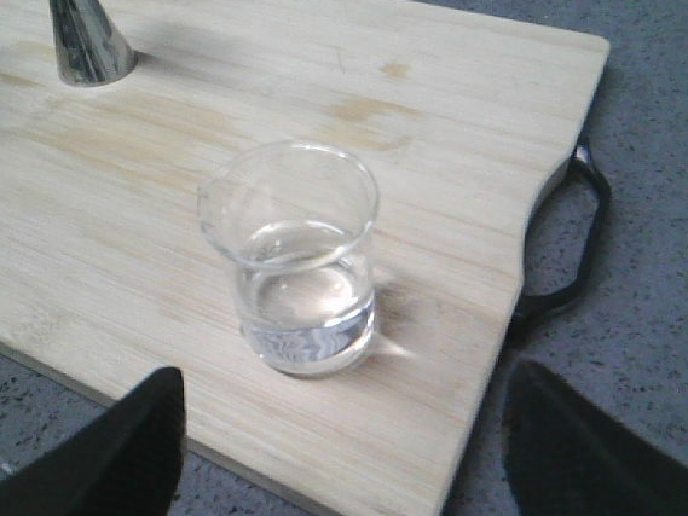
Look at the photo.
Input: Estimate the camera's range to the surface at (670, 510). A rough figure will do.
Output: The surface at (670, 510) sits about 7 cm away.
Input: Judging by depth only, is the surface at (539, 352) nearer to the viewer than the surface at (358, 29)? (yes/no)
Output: yes
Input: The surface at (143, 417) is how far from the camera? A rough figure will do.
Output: The camera is 9 cm from the surface at (143, 417).
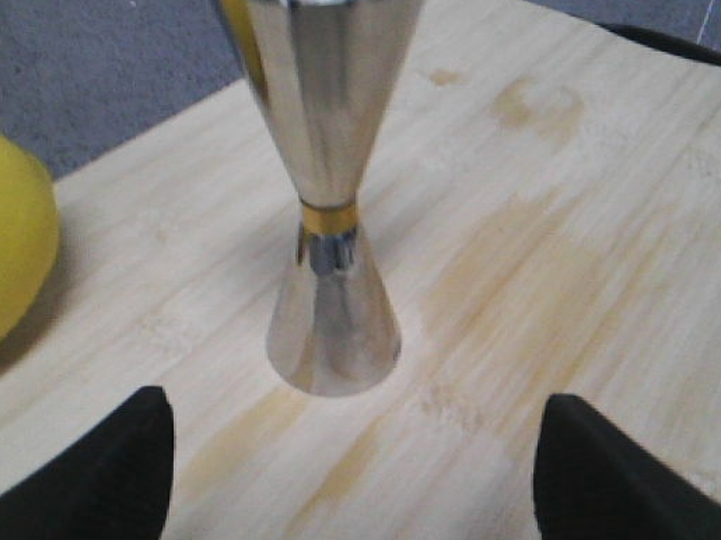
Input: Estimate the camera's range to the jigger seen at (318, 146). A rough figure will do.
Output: The jigger seen at (318, 146) sits about 14 cm away.
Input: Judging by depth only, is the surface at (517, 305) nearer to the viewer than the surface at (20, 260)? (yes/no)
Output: no
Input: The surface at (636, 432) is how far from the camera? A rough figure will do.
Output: The camera is 19 cm from the surface at (636, 432).
